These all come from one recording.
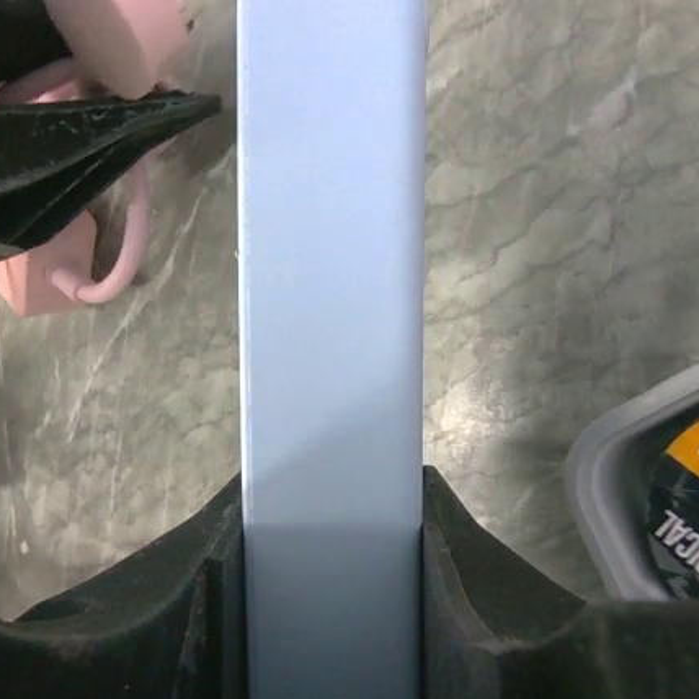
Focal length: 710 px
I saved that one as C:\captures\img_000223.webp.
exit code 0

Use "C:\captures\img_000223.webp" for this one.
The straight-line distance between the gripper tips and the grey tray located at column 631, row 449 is 6 centimetres.
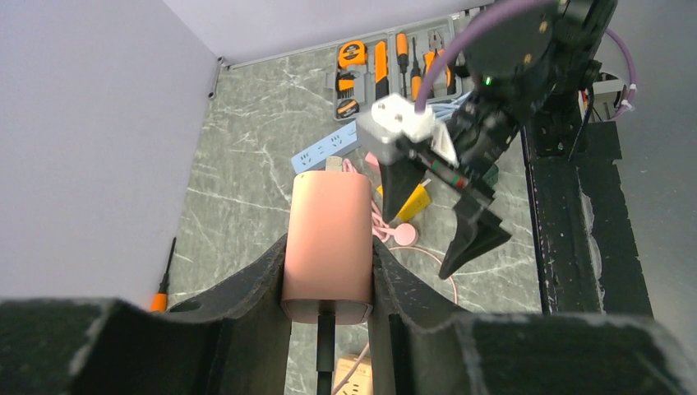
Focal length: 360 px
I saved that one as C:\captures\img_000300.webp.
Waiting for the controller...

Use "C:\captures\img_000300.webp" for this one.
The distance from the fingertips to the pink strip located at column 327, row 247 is 4 centimetres.
